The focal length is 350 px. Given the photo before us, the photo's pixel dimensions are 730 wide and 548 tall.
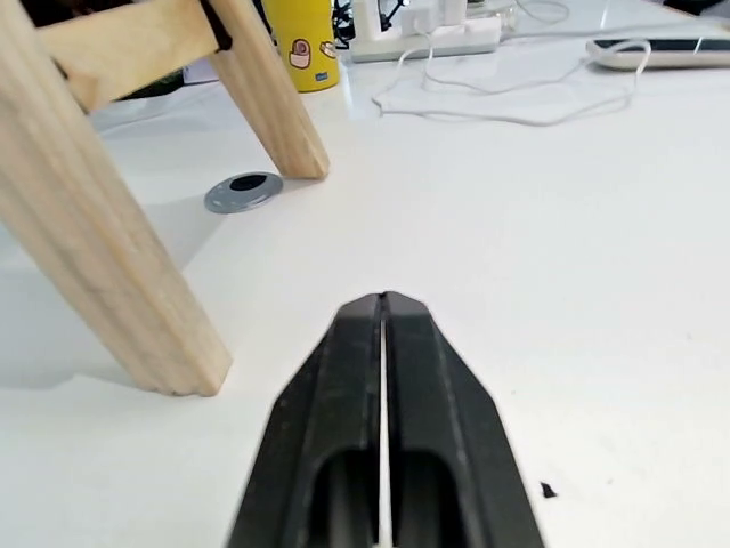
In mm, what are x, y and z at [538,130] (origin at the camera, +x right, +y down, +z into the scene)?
(139, -134, 286)

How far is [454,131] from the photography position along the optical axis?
1.008 ft

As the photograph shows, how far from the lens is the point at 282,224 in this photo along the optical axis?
234 millimetres

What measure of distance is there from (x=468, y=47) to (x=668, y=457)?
55.0 cm

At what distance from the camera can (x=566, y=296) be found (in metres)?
0.156

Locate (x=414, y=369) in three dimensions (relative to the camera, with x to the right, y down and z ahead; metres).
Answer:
(0.009, 0.015, 0.067)

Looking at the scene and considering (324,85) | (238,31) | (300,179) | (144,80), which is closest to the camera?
(144,80)

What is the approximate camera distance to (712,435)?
10.8cm

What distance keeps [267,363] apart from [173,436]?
4.2 centimetres

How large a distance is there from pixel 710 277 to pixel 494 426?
16.1 centimetres

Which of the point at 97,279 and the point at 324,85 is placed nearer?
the point at 97,279

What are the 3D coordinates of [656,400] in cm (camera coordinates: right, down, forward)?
(9.8, 3.7, 11.8)

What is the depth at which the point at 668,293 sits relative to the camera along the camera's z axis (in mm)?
149

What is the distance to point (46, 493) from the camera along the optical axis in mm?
120

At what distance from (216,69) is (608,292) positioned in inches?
9.75

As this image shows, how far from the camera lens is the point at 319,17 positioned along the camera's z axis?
41.1 cm

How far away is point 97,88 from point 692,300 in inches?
9.62

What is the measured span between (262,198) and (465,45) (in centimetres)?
41.4

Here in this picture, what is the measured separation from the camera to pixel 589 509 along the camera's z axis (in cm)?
9.9

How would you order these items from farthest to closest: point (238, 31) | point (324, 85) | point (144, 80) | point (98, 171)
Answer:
point (324, 85), point (238, 31), point (144, 80), point (98, 171)

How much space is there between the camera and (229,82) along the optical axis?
21.6cm

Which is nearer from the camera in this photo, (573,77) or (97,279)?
(97,279)
